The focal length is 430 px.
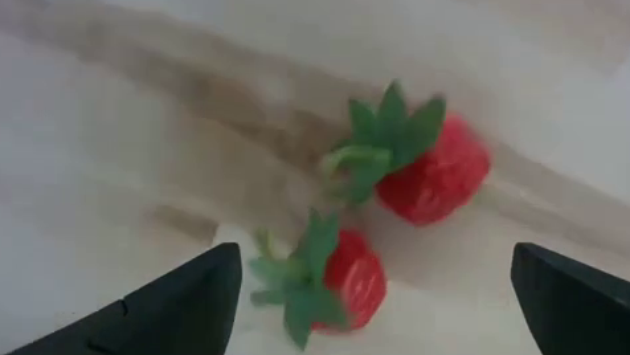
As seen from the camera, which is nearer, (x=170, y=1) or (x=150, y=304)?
(x=150, y=304)

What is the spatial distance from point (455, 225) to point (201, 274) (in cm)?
8.9

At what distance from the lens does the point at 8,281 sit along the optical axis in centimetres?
14.9

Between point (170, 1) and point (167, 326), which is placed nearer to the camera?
point (167, 326)

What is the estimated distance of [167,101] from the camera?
12.9 centimetres

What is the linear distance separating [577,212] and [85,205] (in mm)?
161

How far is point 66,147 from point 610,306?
0.471 ft

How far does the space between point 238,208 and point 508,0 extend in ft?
0.331

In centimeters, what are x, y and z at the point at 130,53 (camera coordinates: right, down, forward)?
(-5.1, -3.4, 12.4)

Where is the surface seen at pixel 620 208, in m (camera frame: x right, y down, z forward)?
(0.104, 0.011, 0.139)

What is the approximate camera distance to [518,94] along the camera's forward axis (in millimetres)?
126

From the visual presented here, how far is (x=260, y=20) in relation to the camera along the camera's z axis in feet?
0.397

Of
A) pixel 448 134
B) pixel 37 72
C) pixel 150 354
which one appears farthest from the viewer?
pixel 37 72

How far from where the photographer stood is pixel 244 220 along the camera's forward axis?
141 mm

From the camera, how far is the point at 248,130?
0.131m

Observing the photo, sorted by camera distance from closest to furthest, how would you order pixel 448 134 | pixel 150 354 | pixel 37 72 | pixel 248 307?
pixel 150 354 → pixel 448 134 → pixel 37 72 → pixel 248 307

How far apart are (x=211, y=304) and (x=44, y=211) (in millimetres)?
85

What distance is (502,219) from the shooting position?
14.0 centimetres

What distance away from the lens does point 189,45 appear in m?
0.124

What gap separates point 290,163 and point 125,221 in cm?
5.6

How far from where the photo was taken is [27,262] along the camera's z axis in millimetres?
147

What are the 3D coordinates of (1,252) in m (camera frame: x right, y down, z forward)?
(-0.100, 0.024, 0.145)

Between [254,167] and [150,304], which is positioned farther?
[254,167]
